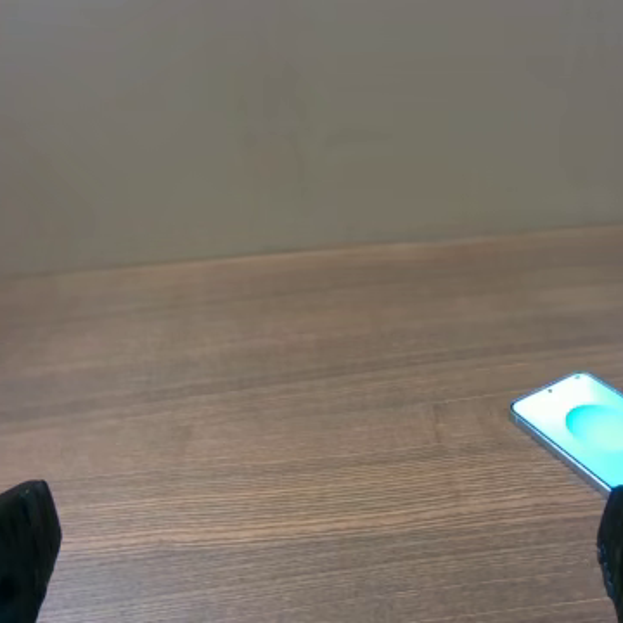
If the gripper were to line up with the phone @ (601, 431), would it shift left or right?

right

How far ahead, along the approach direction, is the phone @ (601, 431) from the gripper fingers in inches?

8

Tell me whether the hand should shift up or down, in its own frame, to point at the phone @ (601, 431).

down

